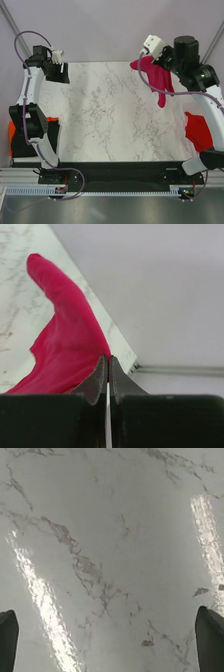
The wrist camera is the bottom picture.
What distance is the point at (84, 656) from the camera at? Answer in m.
0.341 meters.
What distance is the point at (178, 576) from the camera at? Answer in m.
0.338 meters.
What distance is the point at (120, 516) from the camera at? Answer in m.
0.320 meters.
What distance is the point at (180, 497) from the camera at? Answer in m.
0.324 meters.
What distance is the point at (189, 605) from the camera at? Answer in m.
0.345 meters.
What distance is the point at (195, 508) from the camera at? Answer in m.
0.327 meters.
